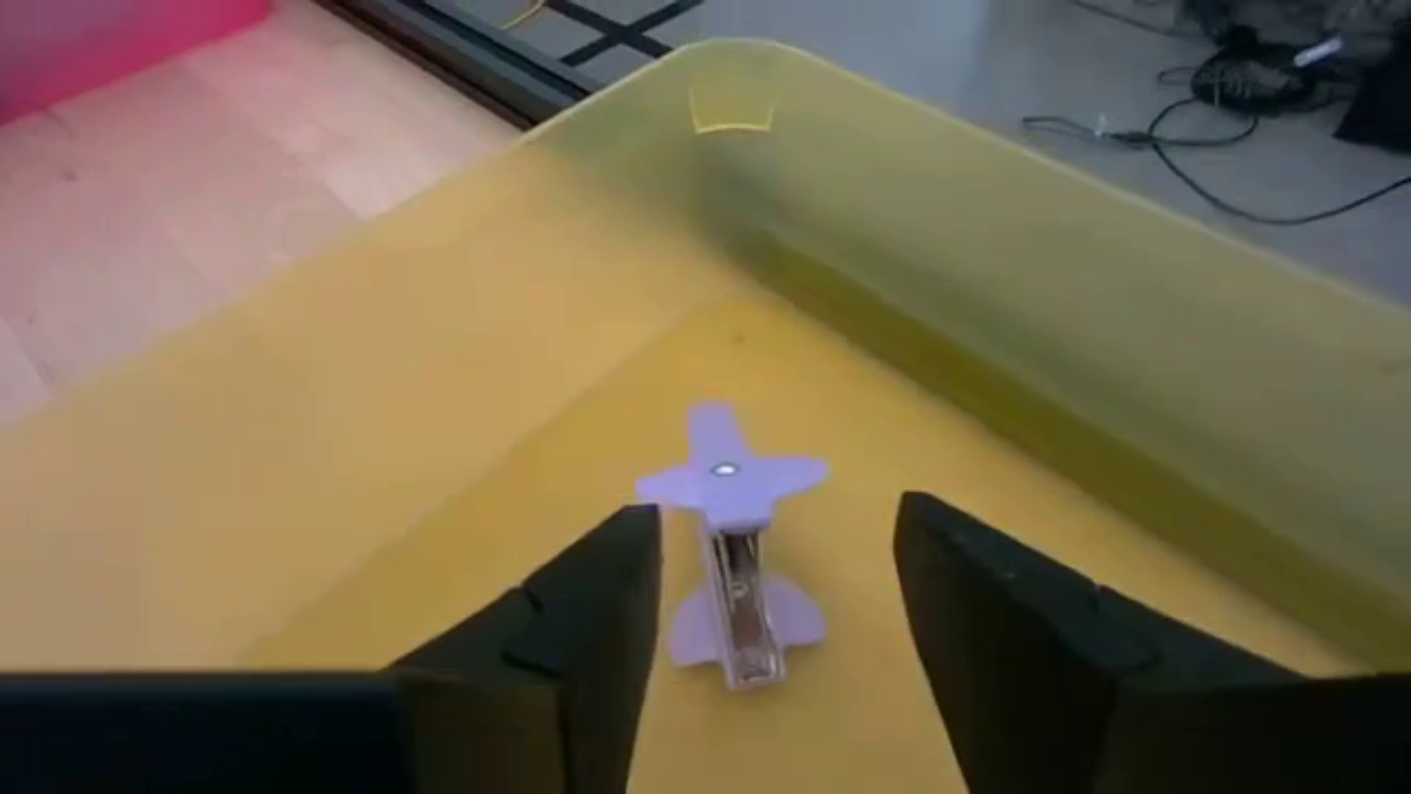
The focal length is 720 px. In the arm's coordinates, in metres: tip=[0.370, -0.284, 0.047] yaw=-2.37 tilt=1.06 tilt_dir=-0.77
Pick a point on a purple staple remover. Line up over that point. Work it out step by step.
Purple staple remover: at (728, 548)
Where the gripper would land: (774, 634)
Offset right in the picture ≈ -0.008 m
Offset up in the picture ≈ 0.010 m
Picture right, in the arm's axes = (cos(yaw), sin(yaw)) = (cos(-2.37), sin(-2.37)) = (-0.717, -0.697)
Picture up, in the arm's axes = (-sin(yaw), cos(yaw)) = (0.697, -0.717)
Move = offset right * picture right + offset up * picture up = -0.008 * (-0.717, -0.697) + 0.010 * (0.697, -0.717) = (0.013, -0.002) m
Target = tip + move = (0.370, -0.284) + (0.013, -0.002) = (0.383, -0.286) m
Distance to move = sqrt(0.013^2 + (-0.002)^2) = 0.013 m
Lined up already (within 0.02 m)? 0.013 < 0.02, so yes
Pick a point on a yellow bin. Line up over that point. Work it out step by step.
Yellow bin: at (1059, 287)
Where the gripper would land: (774, 634)
Offset right in the picture ≈ 0.058 m
Offset up in the picture ≈ 0.051 m
Picture right, in the arm's axes = (cos(yaw), sin(yaw)) = (cos(-2.37), sin(-2.37)) = (-0.717, -0.697)
Picture up, in the arm's axes = (-sin(yaw), cos(yaw)) = (0.697, -0.717)
Move = offset right * picture right + offset up * picture up = 0.058 * (-0.717, -0.697) + 0.051 * (0.697, -0.717) = (-0.006, -0.077) m
Target = tip + move = (0.370, -0.284) + (-0.006, -0.077) = (0.364, -0.361) m
Distance to move = sqrt((-0.006)^2 + (-0.077)^2) = 0.077 m
Lined up already (within 0.02 m)? 0.077 >= 0.02, so no
